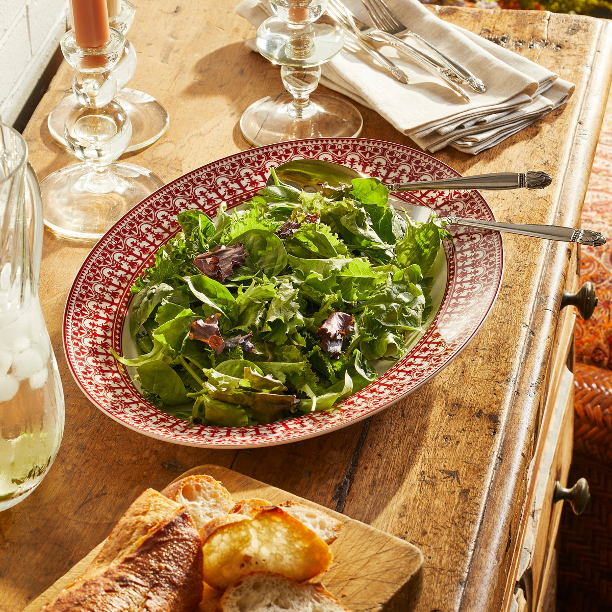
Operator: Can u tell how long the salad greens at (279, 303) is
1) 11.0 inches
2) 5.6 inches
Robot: 1)
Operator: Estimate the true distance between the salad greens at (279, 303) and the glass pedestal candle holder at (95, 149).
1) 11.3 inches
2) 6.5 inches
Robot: 1)
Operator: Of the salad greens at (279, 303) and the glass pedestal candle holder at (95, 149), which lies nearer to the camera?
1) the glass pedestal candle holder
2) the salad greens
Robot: 2)
